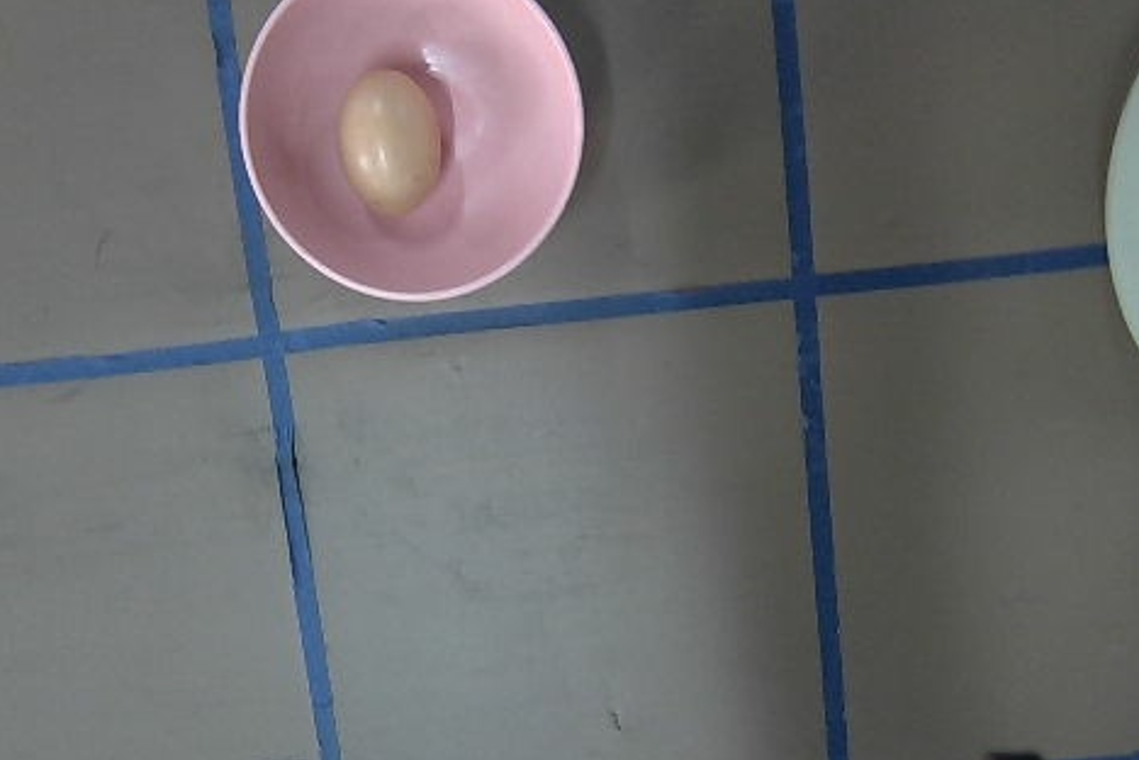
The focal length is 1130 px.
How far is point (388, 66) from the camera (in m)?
0.48
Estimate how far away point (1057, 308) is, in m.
0.49
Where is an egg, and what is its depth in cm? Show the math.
Pixel: (390, 137)
Edge pixels: (371, 71), (409, 212)
Size in the image = √((409 − 371)² + (212 − 71)²) = 146 px
True size ≈ 6.0 cm
Depth = focal length × true size / size in the image = 1130 × 6.0 / 146 = 46.4 cm
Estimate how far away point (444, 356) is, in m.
0.51
